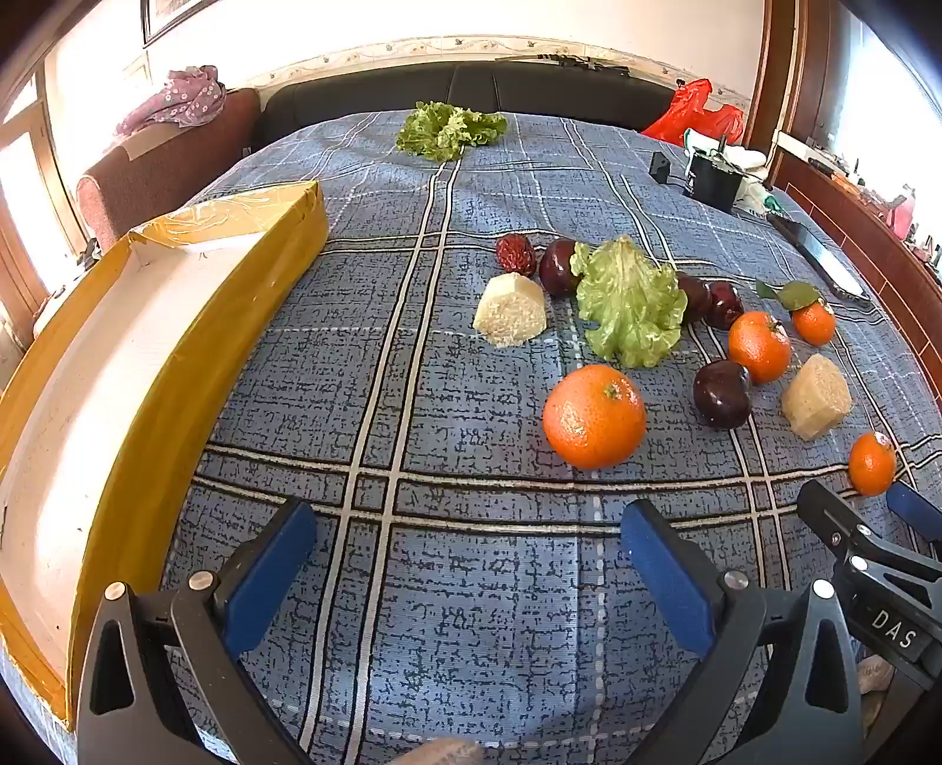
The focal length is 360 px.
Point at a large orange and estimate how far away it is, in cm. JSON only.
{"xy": [593, 412], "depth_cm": 10.7}
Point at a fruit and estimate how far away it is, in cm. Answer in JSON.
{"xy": [721, 383], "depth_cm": 12.3}
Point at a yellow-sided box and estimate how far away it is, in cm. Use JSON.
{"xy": [178, 309], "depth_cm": 18.2}
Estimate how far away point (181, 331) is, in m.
0.168
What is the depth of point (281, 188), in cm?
19.3
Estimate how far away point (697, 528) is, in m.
0.106
